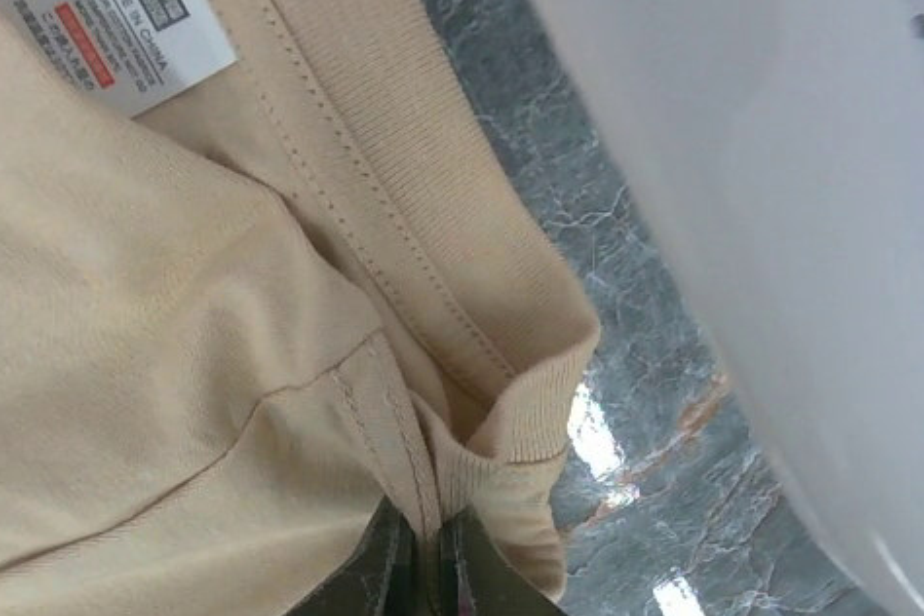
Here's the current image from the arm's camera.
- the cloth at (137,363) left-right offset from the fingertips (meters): left 0.052
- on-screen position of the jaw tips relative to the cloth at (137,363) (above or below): below
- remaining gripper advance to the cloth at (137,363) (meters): 0.013
